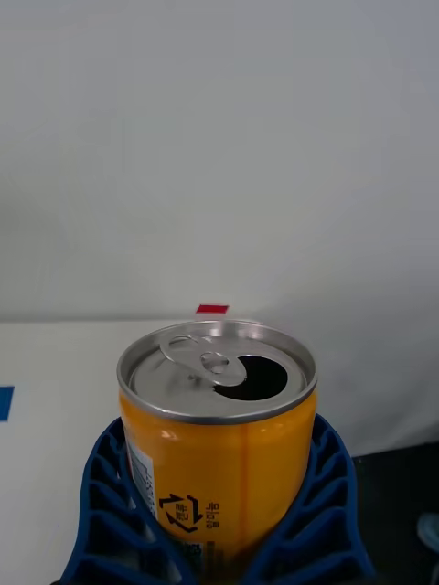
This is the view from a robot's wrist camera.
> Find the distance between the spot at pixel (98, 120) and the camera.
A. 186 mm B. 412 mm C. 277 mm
C
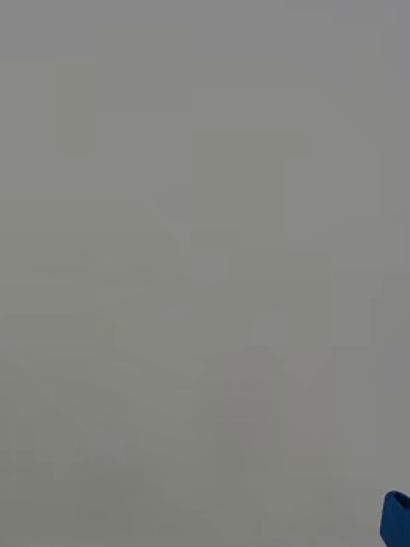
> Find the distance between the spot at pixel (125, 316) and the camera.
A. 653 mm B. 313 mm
B
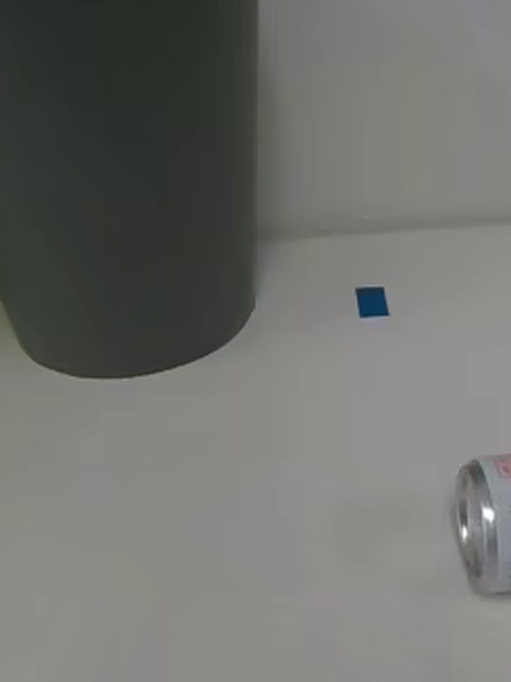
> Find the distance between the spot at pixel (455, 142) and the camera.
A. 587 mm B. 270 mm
A
